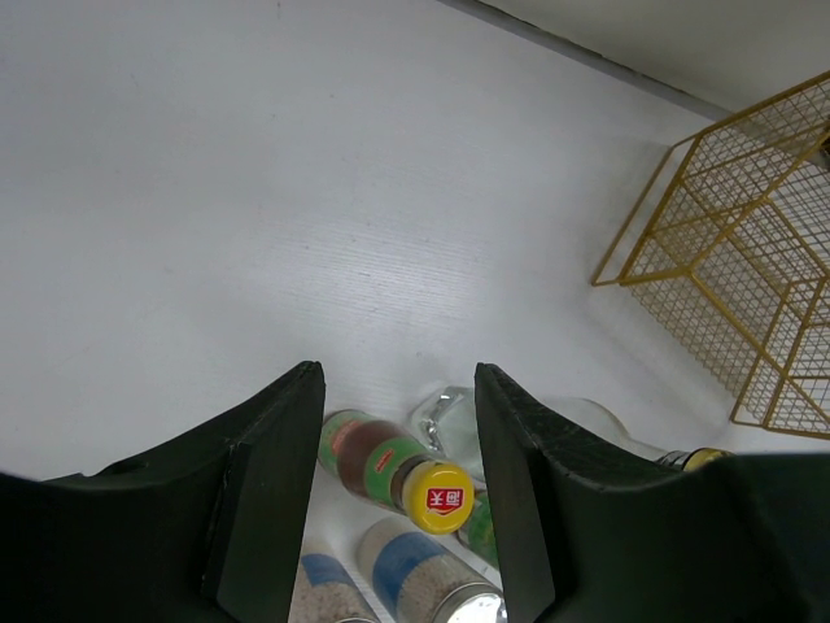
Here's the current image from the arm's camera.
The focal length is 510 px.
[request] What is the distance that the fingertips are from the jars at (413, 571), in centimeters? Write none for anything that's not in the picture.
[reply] 22.8 centimetres
